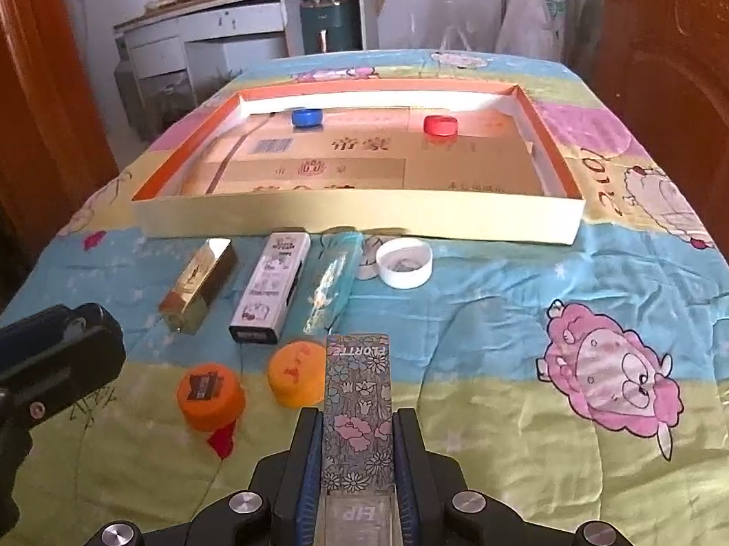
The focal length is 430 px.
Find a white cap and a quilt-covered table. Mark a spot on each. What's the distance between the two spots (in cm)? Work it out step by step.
White cap: pixel (404, 263), depth ≈ 23.3 cm
Quilt-covered table: pixel (507, 280), depth ≈ 22.1 cm
Difference in the image plane ≈ 5.6 cm
Depth difference = 23.3 - 22.1 = 1.2 cm
Distance = sqrt(difference in the image plane^2 + depth difference^2) = sqrt(5.6^2 + 1.2^2) = 5.7 cm
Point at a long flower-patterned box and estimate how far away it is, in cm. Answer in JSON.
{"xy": [359, 411], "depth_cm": 11.7}
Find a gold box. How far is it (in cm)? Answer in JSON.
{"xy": [201, 287], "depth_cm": 22.1}
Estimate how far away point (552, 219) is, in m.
0.230
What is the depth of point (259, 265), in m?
0.237
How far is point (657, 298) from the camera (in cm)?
20.7
